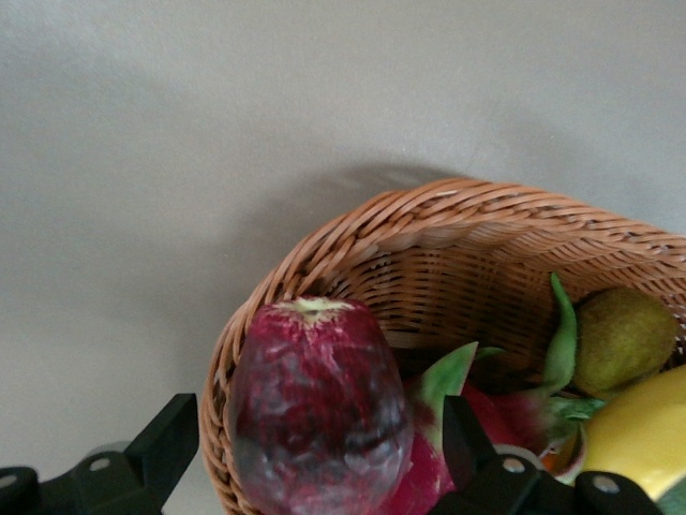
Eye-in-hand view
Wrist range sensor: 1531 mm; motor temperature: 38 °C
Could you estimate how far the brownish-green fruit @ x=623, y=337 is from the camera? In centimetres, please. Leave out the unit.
23.4
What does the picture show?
A wicker basket holding several colourful fruits sits on a plain grey surface, with black gripper fingers at the bottom edge.
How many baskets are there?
There is one basket.
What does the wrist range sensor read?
The wrist range sensor reads 1531 mm.
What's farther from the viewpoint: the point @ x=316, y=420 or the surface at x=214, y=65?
surface at x=214, y=65
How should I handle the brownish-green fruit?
Grip it gently to avoid bruising.
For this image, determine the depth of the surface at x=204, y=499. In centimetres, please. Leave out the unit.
27.6
